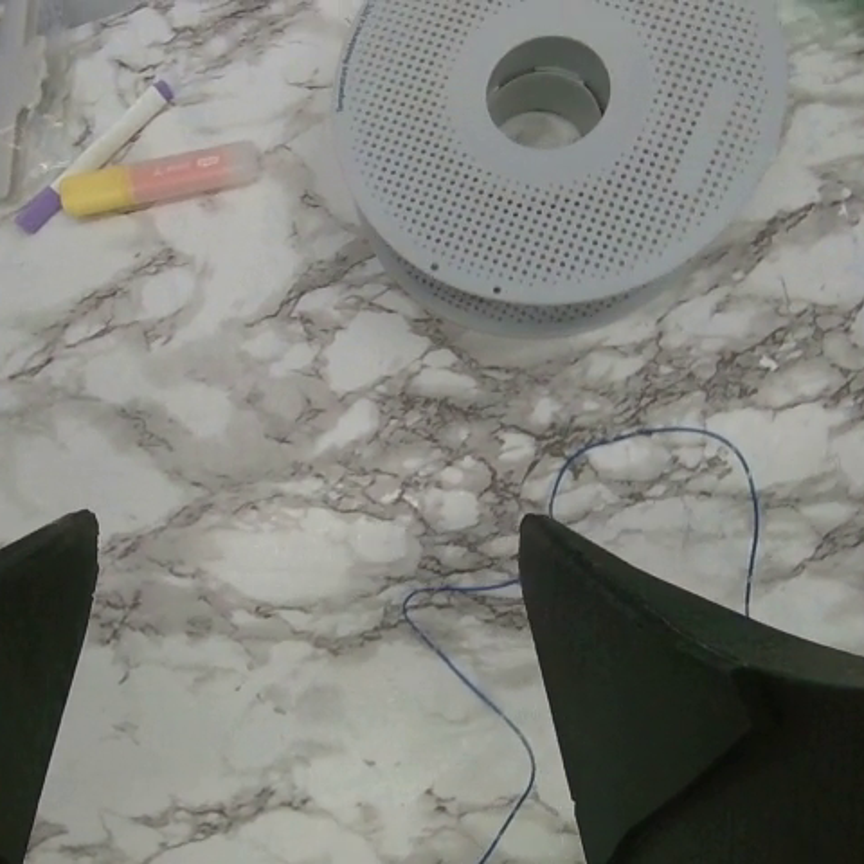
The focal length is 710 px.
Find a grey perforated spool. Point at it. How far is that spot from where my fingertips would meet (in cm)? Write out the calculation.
Where the fingertips would meet: pixel (306, 530), depth ≈ 14.9 cm
Grey perforated spool: pixel (558, 153), depth ≈ 31.5 cm
Forward = object depth − fingertip depth = 31.5 − 14.9 = 16.6 cm
Right of the fingertips ≈ 10.5 cm
Down from the fingertips ≈ -14.7 cm
Distance = √(forward² + right² + down²) = √(16.6² + 10.5² + (-14.7)²) = 24.5 cm
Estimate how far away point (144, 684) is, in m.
0.39
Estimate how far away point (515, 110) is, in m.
0.36
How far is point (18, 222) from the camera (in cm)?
42.9
